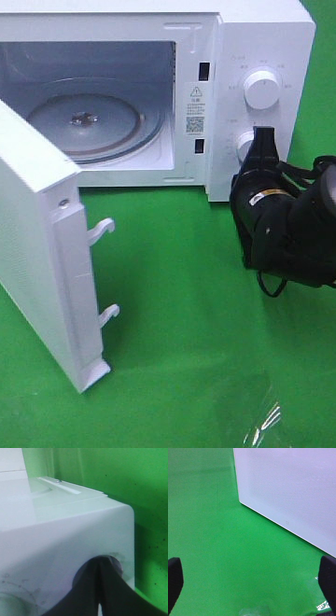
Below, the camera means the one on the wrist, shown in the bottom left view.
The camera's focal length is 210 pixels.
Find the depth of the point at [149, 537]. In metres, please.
About 0.141 metres from the camera.
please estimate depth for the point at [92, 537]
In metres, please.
I'd say 0.118 metres.
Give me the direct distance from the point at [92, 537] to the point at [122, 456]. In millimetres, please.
Estimated: 71 millimetres.
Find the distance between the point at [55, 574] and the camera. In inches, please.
Close to 4.5 inches.
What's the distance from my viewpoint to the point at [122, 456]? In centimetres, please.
Roughly 15.3 centimetres from the viewpoint.
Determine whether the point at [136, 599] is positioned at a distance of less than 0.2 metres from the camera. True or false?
True
